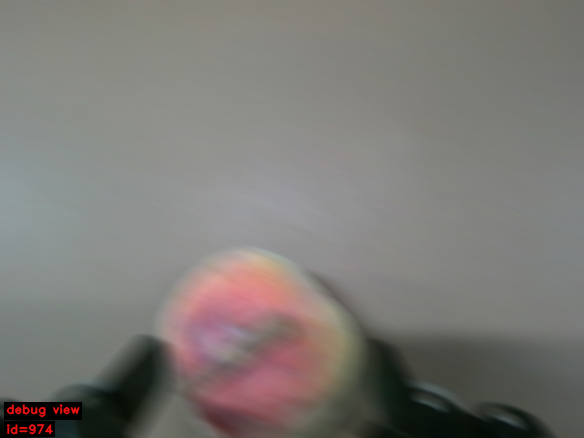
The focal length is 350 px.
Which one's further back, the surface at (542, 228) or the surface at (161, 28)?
surface at (161, 28)
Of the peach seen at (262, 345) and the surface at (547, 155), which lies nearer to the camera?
peach seen at (262, 345)
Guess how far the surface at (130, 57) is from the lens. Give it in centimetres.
23.6
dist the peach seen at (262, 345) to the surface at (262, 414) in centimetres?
2.4
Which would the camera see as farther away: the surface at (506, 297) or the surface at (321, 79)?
surface at (321, 79)
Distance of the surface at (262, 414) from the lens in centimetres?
12.6
